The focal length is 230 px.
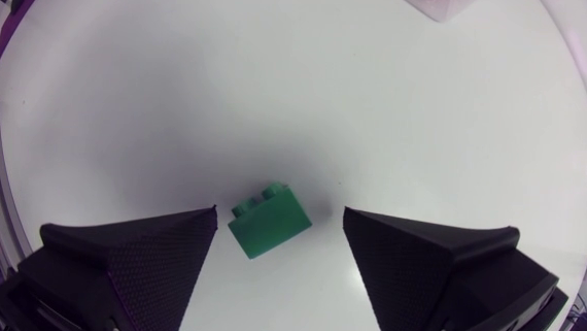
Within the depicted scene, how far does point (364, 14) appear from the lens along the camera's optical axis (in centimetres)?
13.5

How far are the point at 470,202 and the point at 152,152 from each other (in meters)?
0.216

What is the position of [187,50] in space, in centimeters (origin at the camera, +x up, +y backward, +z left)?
(7.5, -12.9, 6.9)

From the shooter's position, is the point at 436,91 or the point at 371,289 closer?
the point at 371,289

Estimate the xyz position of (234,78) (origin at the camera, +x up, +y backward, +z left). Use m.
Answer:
(0.051, -0.129, 0.035)

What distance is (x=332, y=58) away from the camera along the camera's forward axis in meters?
0.132

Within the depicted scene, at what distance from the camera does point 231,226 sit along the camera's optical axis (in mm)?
95

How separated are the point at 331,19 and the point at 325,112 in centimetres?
6.8

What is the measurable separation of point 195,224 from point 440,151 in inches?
5.77

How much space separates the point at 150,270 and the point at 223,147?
84 mm

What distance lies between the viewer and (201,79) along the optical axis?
12.9 cm

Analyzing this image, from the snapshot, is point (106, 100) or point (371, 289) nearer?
point (371, 289)

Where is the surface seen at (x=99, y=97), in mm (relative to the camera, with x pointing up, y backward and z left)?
(49, -125, 145)

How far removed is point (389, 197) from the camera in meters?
0.130

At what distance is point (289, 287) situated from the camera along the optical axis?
125 millimetres

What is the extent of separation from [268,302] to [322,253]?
0.150 feet

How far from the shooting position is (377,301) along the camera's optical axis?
7.6cm

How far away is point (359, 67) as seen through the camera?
13.3cm

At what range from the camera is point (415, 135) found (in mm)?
132

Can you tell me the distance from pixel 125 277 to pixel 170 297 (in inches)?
1.09
